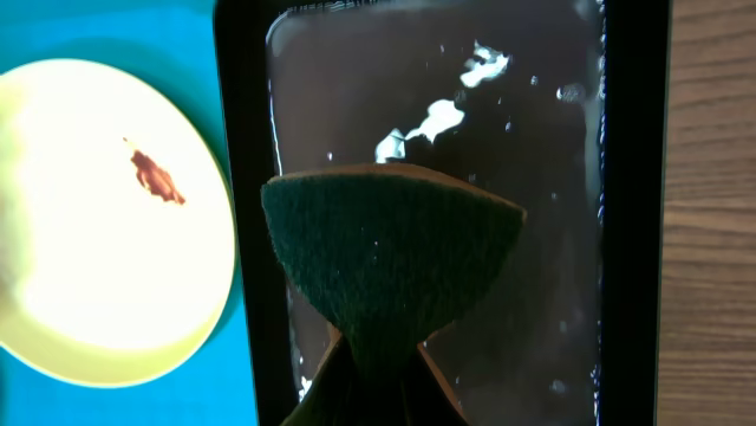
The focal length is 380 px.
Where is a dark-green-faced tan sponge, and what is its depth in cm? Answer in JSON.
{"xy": [395, 237], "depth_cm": 7.6}
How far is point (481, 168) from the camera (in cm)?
20.1
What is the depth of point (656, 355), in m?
0.165
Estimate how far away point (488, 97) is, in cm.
19.5
